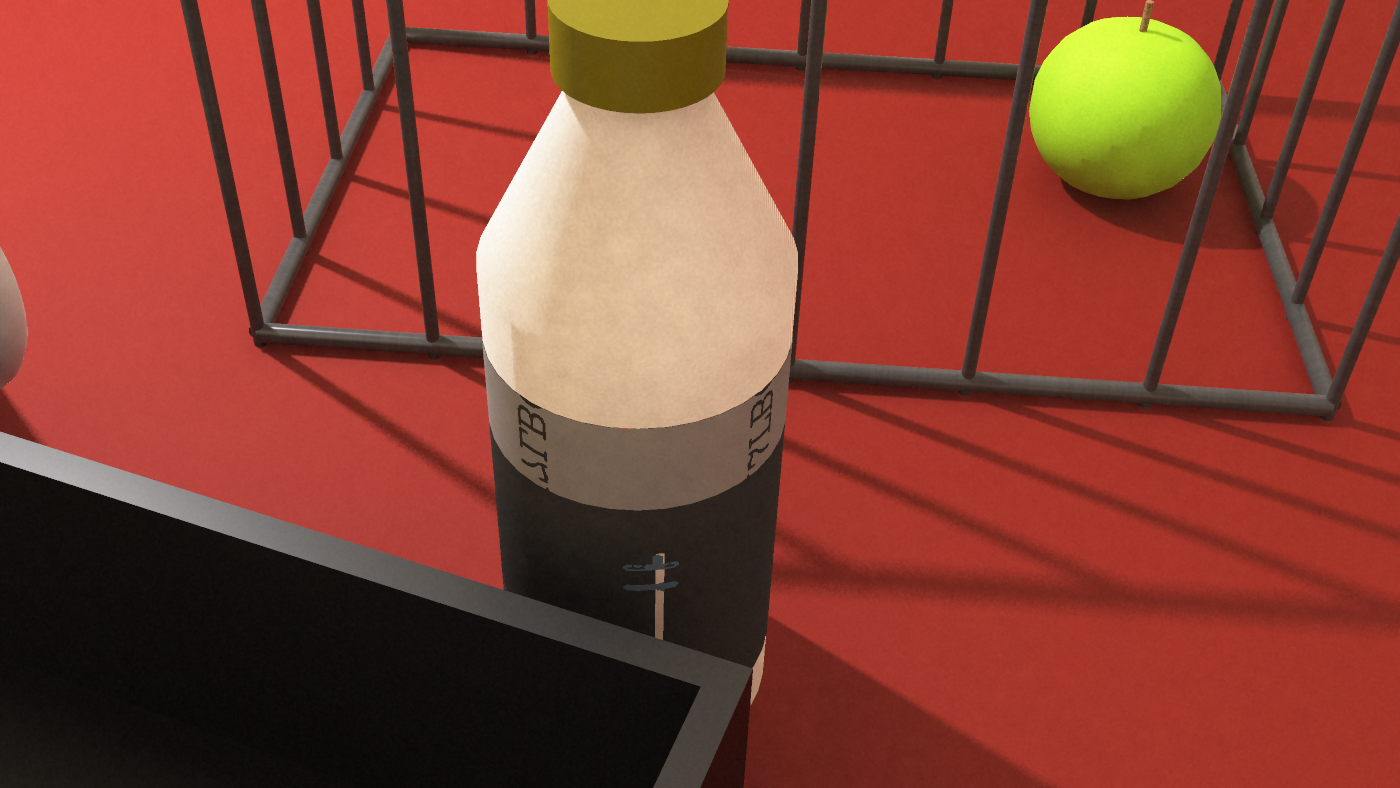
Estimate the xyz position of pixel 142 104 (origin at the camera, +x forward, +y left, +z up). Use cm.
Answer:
(54.7, 20.1, 10.5)

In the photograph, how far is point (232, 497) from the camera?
400 millimetres

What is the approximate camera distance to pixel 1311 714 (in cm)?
35.6

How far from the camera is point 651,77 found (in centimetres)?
24.4

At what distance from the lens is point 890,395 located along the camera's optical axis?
1.436 feet

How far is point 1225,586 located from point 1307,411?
0.246 ft

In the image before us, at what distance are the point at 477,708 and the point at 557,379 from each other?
0.070 meters

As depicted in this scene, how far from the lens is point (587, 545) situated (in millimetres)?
296

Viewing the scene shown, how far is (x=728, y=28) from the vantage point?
1.976 ft

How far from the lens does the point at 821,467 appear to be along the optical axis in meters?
0.414

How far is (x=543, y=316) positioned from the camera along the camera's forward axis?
265mm

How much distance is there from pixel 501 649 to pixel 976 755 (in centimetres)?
12.5

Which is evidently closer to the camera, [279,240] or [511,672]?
[511,672]

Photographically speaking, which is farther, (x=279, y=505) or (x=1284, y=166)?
(x=1284, y=166)

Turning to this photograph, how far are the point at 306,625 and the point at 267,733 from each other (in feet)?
0.155

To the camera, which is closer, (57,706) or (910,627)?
(57,706)

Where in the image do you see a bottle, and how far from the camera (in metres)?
[640, 338], 0.261 metres

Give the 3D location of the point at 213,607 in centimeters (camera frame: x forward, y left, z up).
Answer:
(30.6, 9.8, -4.3)
